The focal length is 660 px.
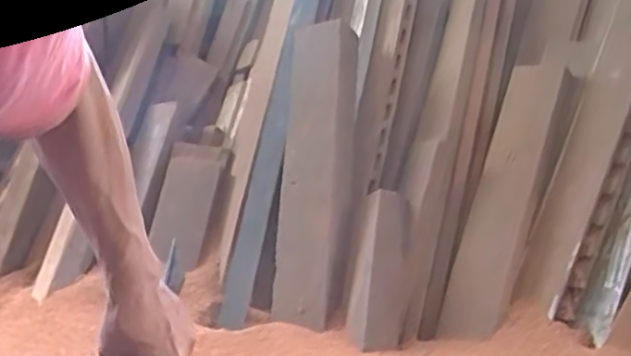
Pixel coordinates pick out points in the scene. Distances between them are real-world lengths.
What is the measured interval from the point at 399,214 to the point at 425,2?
0.461 meters

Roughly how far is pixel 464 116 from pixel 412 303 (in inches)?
14.89

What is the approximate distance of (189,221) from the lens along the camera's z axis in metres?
1.497

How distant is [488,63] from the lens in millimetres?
1298

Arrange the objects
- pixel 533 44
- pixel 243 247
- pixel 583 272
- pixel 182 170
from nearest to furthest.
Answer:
pixel 583 272 → pixel 533 44 → pixel 243 247 → pixel 182 170

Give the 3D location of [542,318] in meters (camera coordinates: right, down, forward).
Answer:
(0.395, 0.244, 1.147)

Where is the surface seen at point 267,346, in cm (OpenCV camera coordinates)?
(-8.5, 30.1, 118.3)

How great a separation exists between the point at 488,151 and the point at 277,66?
0.531m

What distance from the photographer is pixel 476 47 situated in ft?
4.339

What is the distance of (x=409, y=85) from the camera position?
138.0cm

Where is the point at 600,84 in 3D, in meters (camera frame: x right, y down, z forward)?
(0.500, -0.163, 1.159)

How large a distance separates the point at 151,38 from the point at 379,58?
2.152ft

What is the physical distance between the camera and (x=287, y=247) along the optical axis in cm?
134.2

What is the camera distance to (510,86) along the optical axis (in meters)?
1.267

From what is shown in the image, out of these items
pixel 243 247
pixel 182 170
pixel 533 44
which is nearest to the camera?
pixel 533 44

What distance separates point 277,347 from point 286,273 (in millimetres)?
185

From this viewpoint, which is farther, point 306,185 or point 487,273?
point 306,185

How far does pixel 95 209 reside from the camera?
0.583 meters

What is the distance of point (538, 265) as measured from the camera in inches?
46.49

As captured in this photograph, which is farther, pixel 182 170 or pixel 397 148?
pixel 182 170

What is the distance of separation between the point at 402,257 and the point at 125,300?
2.452ft

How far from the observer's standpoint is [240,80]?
5.297 feet
